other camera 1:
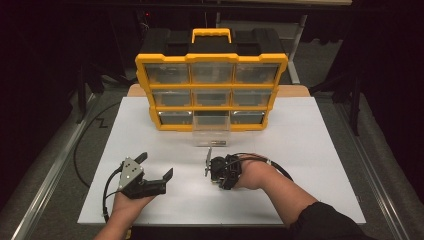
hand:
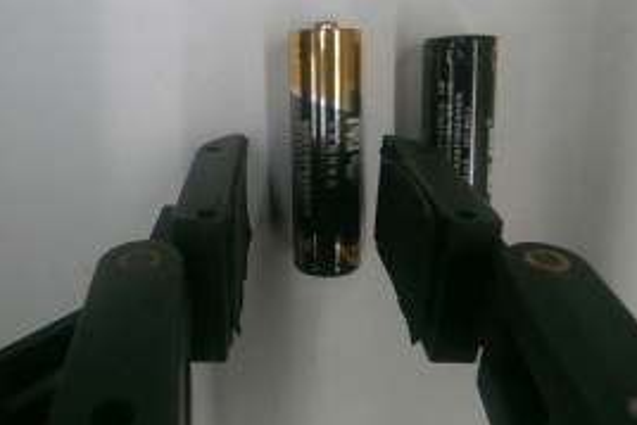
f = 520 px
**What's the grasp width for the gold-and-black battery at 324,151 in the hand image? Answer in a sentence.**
The width of the gold-and-black battery at 324,151 in the hand image is 0.5 inches.

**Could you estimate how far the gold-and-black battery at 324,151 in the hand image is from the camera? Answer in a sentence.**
The gold-and-black battery at 324,151 in the hand image appears at a camera distance of 3.5 inches.

